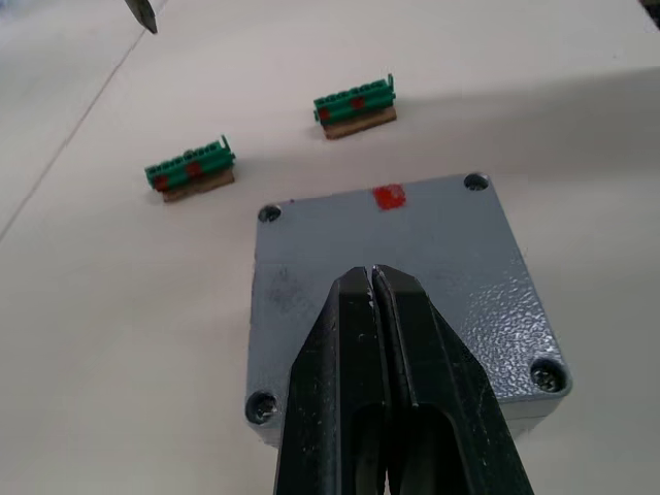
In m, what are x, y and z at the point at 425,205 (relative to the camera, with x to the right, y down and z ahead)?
(0.030, -0.014, 0.131)

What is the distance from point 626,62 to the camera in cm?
23.9

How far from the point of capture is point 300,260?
4.77 inches

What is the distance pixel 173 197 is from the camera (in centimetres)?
22.8

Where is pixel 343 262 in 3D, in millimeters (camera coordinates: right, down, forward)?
(3, 4, 117)

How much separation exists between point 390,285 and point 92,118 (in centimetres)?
29.9

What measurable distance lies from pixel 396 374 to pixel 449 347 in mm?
13

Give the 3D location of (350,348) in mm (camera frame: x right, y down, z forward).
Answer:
(3, 16, 66)

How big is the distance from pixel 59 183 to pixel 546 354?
28.9 centimetres

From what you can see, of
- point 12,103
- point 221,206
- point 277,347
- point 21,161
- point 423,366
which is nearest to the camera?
point 423,366

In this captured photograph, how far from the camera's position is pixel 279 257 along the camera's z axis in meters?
0.125

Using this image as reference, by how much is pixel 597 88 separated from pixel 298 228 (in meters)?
0.211

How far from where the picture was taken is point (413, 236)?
0.119 meters

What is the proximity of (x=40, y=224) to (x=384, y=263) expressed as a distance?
22.8 cm

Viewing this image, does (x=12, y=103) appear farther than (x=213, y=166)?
Yes

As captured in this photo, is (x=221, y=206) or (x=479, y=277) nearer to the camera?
(x=479, y=277)

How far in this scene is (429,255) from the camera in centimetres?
11.4

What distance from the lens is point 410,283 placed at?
0.094 meters

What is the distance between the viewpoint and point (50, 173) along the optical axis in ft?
0.872

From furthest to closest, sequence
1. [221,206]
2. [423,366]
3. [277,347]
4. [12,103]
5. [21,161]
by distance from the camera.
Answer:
1. [12,103]
2. [21,161]
3. [221,206]
4. [277,347]
5. [423,366]

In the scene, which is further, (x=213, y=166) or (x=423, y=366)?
(x=213, y=166)

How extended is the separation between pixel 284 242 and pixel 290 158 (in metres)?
0.119

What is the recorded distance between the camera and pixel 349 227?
0.413ft
